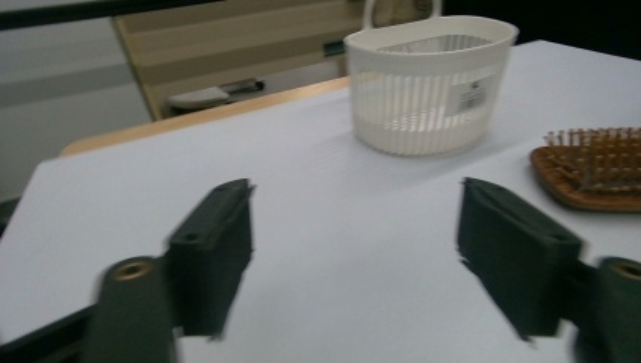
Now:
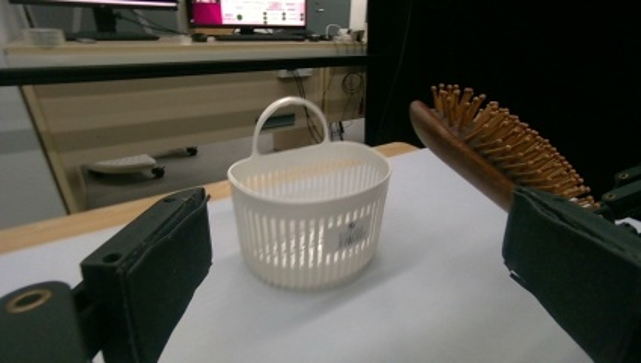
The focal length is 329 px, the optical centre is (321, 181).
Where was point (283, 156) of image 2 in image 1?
[395, 29]
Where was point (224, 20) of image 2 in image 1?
out of view
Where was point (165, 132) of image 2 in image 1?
[239, 62]
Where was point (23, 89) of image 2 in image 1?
[116, 25]
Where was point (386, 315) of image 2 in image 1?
[506, 176]
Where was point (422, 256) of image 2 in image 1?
[538, 132]
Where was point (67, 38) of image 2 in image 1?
out of view
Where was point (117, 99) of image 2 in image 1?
[194, 29]
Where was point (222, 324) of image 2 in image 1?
[346, 181]
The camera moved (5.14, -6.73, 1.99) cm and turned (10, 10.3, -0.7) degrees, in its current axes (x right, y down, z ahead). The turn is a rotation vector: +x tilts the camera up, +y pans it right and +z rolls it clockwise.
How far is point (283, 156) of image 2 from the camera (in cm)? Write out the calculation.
Same point in image 1: (395, 29)
Lens distortion: small
Corrected for the turn = (395, 29) rotated by (-10, -10.3, 0.7) degrees = (333, 97)
Parallax in y = 97 − 156 = -59 px
Pixels from centre = 97 − 181 = -84 px
Depth = (focal length × move down − pixels from centre × move ahead) ÷ parallax = (329 × (-6.73) − (-84) × 1.99) ÷ (-59) = (-2214.17 − (-167.16)) ÷ (-59) = -2047.01 ÷ (-59) = 34.7 cm
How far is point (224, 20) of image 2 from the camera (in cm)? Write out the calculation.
Same point in image 1: out of view, so can't triangulate
Depth ≈ 162.4 cm
